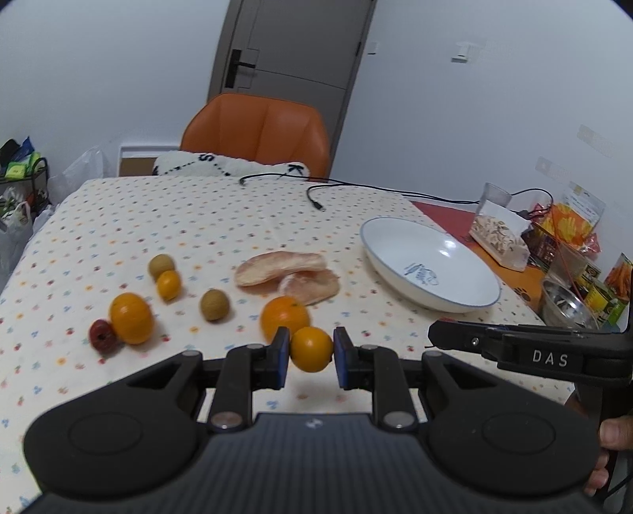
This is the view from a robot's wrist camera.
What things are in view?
Small round fruits, pale meat-like pieces, white dish, black cable, chair, door, jars and packets, black gripper
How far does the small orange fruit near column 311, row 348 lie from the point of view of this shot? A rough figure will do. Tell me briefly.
Roughly 136 mm from the viewpoint.
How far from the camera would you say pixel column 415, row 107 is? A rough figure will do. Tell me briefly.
1233 mm or so.
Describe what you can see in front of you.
A black gripper is held over a table with a dotted cloth, where small round fruits, two pale meat-like pieces and a white dish lie, with an orange-brown chair and a grey door behind.
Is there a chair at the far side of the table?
Yes, there is.
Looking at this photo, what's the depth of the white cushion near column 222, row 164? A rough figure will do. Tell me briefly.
Looks like 806 mm.
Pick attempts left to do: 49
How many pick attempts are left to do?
There are 49 pick attempts left to do.
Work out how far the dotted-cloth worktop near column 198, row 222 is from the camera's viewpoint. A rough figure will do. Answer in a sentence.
It's 378 mm away.
